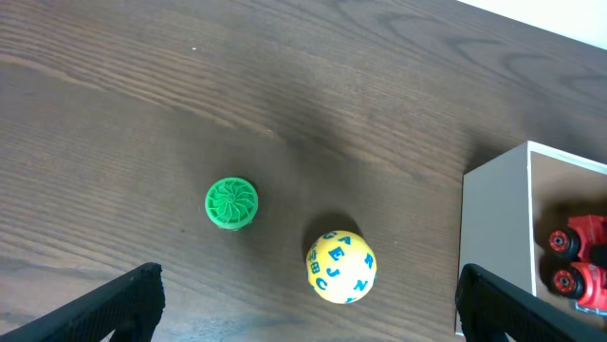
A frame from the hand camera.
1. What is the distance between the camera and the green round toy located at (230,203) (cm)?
30.3
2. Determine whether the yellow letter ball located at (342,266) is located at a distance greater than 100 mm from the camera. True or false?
True
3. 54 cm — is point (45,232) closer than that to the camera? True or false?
True
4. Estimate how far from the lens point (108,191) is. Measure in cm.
31.4
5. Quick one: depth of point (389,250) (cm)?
34.1
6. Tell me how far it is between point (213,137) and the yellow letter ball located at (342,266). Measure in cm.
20.4
